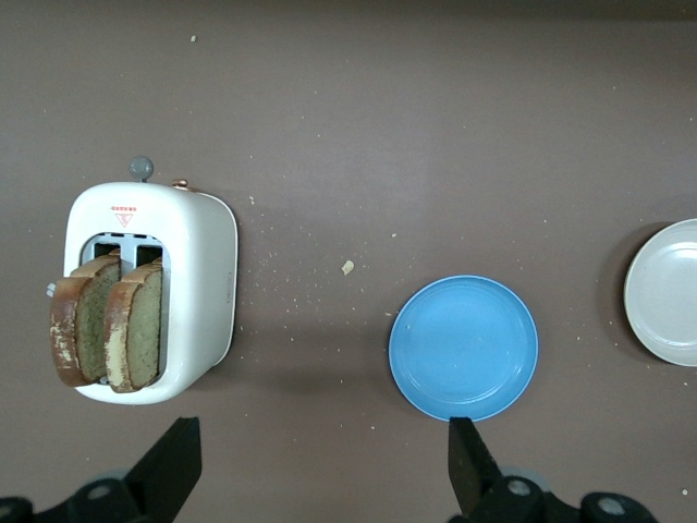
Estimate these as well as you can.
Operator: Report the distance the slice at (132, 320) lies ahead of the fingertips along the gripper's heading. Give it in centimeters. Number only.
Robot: 18.4
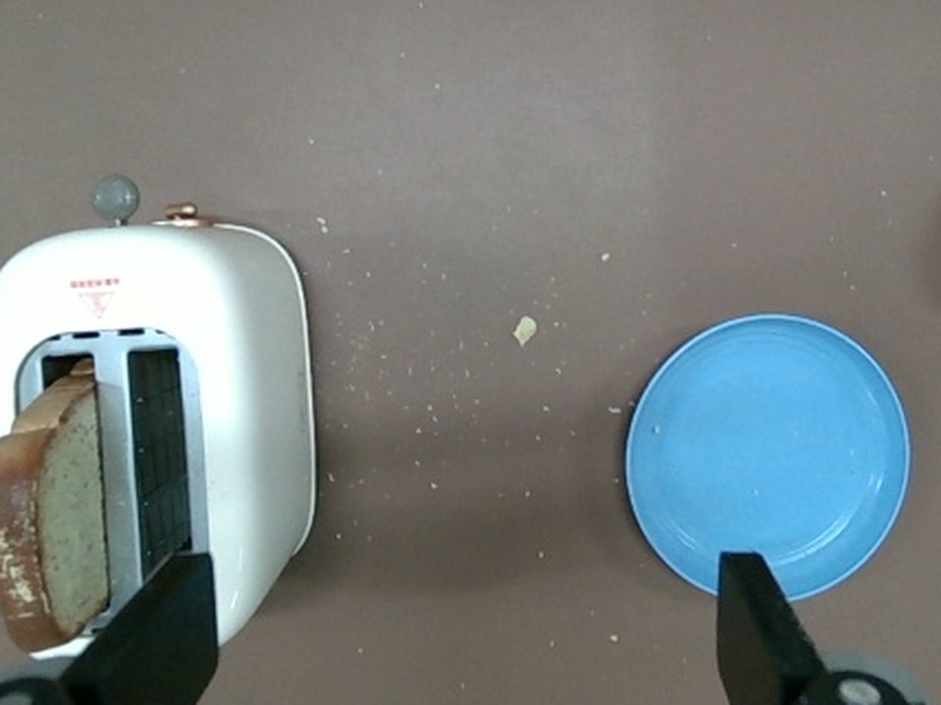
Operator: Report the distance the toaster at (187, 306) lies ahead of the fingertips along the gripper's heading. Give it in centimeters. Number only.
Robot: 25.6
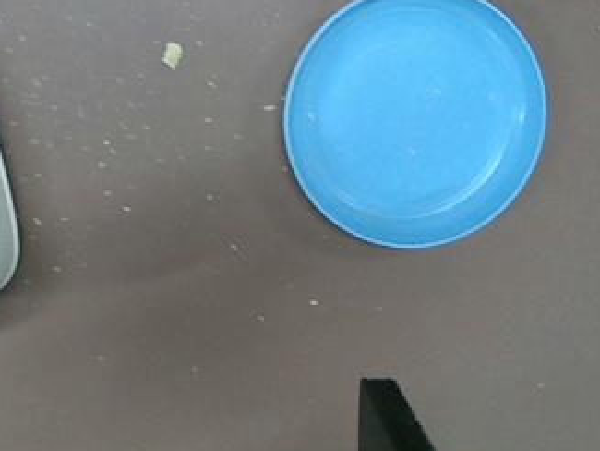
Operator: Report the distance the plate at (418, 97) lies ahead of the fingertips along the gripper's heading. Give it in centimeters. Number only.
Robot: 38.8
